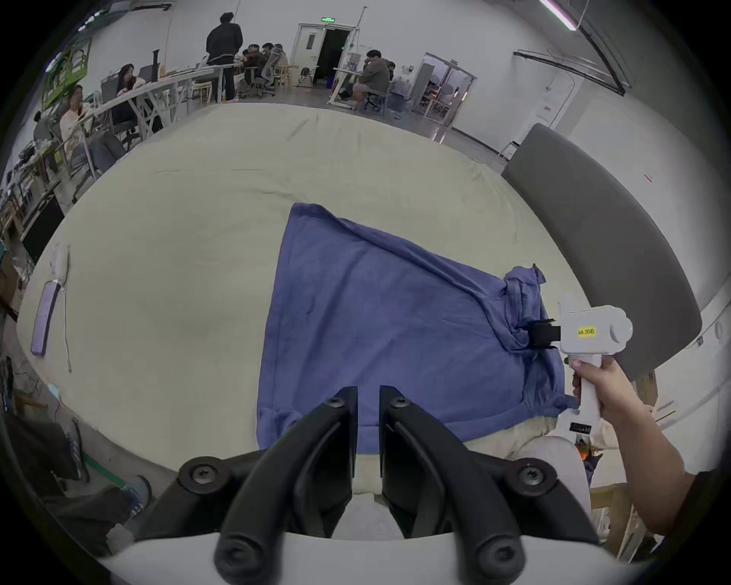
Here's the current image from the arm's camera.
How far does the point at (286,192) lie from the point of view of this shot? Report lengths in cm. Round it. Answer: Somewhere near 39 centimetres.
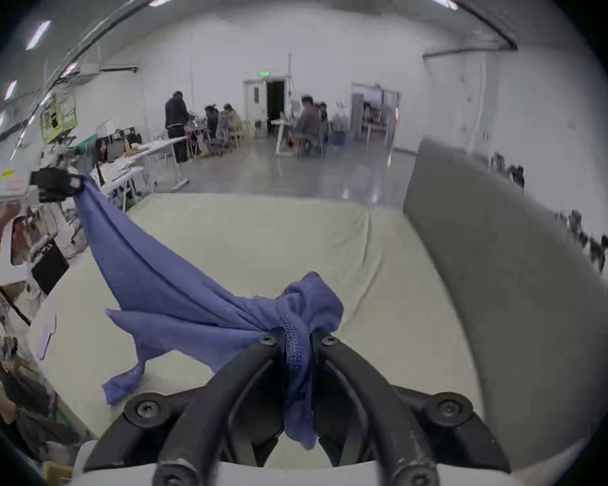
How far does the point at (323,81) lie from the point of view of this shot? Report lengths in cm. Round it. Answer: Somewhere near 494 centimetres.
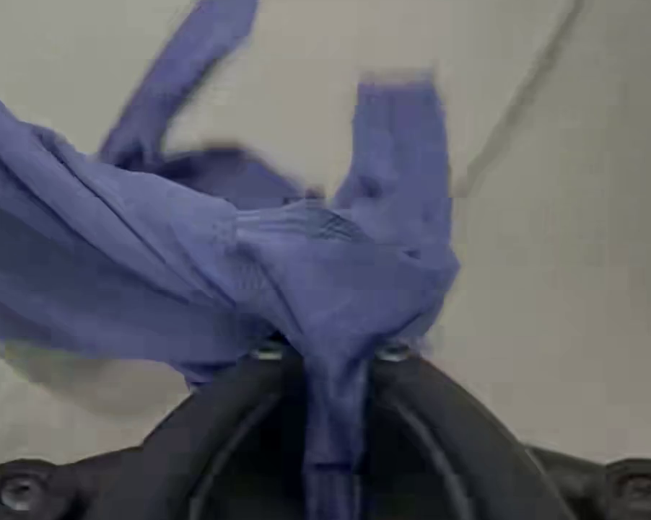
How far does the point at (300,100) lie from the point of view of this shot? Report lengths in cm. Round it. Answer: Somewhere near 41 centimetres.
